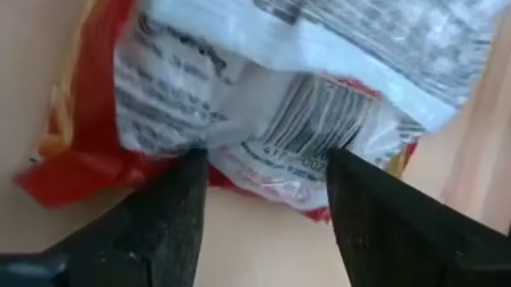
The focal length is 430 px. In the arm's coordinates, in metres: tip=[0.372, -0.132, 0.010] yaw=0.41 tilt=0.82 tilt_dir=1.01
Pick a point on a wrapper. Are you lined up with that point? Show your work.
Wrapper: pixel (267, 166)
Spot straight below the gripper: (264, 165)
Gap right in the picture ≈ -0.004 m
Gap up in the picture ≈ 0.001 m
Picture right, in the arm's axes = (cos(yaw), sin(yaw)) = (cos(0.41), sin(0.41)) = (0.917, 0.399)
Picture up, in the arm's axes = (-sin(yaw), cos(yaw)) = (-0.399, 0.917)
Move = gap right × picture right + gap up × picture up = -0.004 × (0.917, 0.399) + 0.001 × (-0.399, 0.917) = (-0.004, -0.001) m
Target = tip + move = (0.372, -0.132) + (-0.004, -0.001) = (0.368, -0.133) m
Length of the move = √((-0.004)² + (-0.001)²) = 0.004 m
Lined up (within 0.02 m)? 0.004 < 0.02, so yes
